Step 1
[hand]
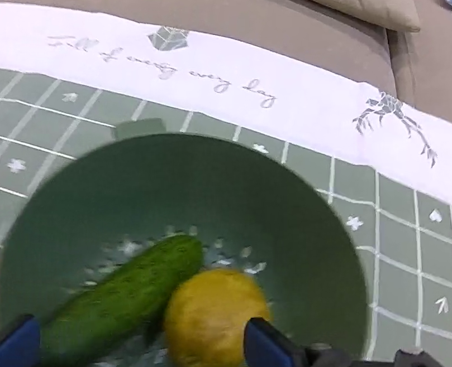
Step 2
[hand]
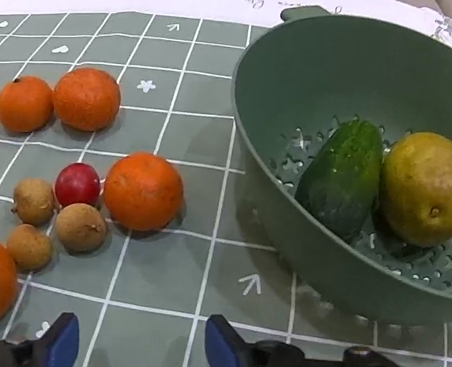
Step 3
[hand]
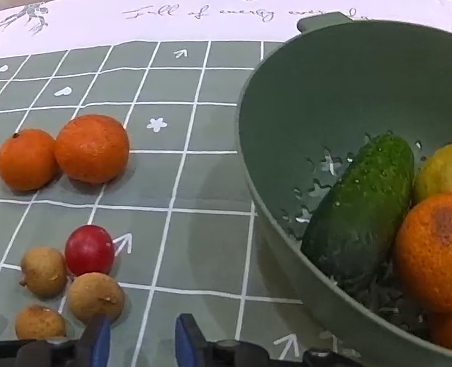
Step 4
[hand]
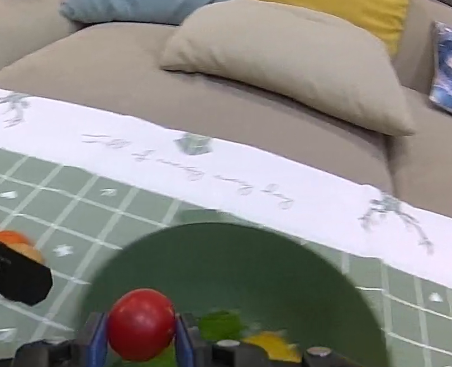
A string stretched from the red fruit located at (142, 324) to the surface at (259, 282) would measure 0.192m.
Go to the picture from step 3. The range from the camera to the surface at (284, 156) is 0.209m.
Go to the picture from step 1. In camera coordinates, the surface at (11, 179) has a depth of 0.308m.
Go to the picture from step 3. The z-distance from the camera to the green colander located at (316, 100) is 0.227m.
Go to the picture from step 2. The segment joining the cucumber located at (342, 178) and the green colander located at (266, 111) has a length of 0.084m.
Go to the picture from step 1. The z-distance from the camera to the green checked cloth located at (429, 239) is 0.351m.
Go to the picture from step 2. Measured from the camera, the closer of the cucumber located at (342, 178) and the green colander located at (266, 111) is the cucumber.
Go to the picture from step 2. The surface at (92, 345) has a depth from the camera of 0.184m.
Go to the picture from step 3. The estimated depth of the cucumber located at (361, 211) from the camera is 0.147m.
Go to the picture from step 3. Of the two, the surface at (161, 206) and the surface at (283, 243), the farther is the surface at (161, 206).
